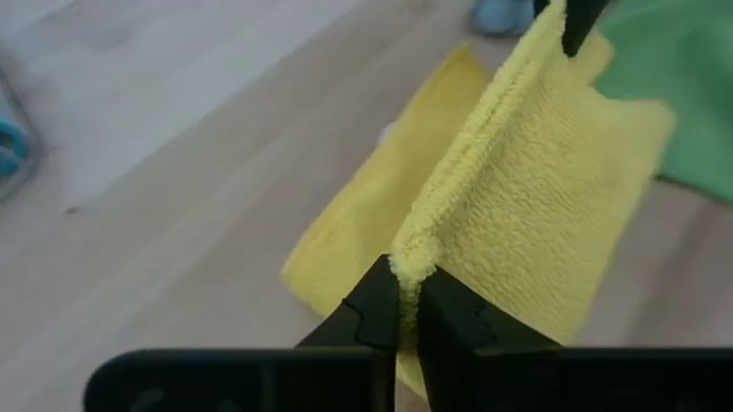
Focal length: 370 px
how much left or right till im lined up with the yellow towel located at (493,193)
right: 1.1in
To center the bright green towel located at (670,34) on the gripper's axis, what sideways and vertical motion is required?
right: 5.4in and up: 2.9in
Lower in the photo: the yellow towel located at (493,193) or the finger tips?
the finger tips
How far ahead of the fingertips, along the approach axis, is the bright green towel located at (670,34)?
4.1in
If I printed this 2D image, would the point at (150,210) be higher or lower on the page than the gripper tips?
higher
